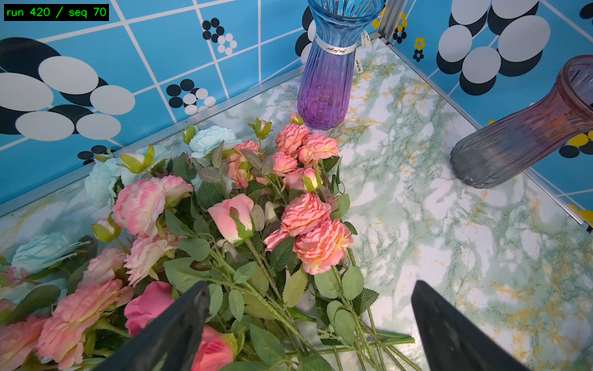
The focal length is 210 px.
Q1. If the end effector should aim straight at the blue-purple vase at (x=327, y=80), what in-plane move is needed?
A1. 1.4 inches to the right and 2.5 inches up.

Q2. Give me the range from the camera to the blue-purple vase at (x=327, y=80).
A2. 13.5 inches.

